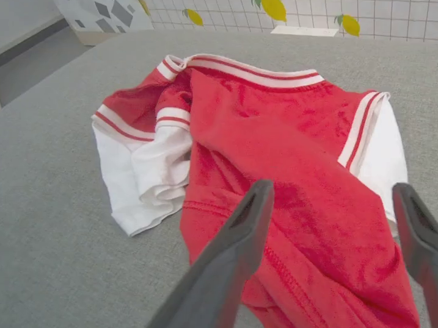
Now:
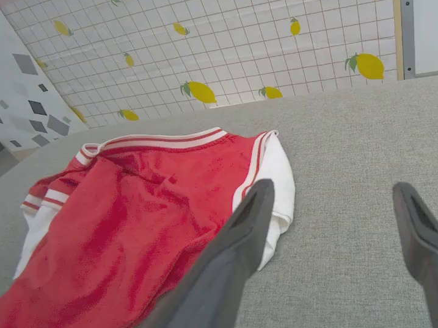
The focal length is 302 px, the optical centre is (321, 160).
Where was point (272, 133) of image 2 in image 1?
[384, 96]
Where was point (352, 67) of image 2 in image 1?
out of view
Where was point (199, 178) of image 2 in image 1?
[289, 133]
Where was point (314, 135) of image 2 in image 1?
[429, 107]
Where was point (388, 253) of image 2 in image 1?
out of view
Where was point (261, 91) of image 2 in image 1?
[337, 18]
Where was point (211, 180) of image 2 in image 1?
[302, 140]
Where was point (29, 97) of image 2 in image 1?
out of view
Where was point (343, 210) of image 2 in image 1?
out of view
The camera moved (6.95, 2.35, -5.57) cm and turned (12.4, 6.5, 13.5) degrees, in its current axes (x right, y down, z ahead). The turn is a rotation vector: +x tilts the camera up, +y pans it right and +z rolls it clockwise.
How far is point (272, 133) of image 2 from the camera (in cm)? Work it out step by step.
In image 1: (384, 96)
Lens distortion: small
With the camera's turn undone = (384, 96) rotated by (-12.4, -6.5, -13.5) degrees = (340, 154)
Disparity in x = 340 − 272 = 68 px
Pixels from centre = 340 − 321 = 19 px
Depth = (focal length × move right − pixels from centre × move ahead) / disparity = (302 × 6.95 − 19 × (-5.57)) / 68 = (2098.9 − (-105.83)) / 68 = 2204.73 / 68 = 32.4 cm
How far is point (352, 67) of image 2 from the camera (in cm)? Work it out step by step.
In image 1: out of view, so can't triangulate
Depth ≈ 93.8 cm
